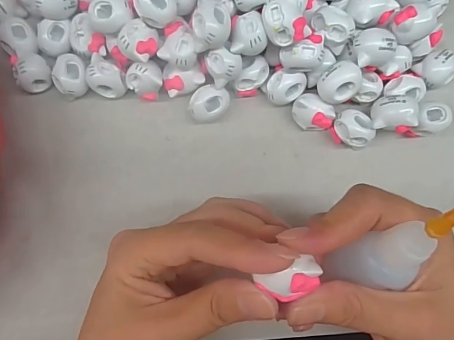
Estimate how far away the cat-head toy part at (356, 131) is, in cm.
23.8
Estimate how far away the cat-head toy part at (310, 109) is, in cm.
23.6
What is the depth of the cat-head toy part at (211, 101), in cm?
23.6
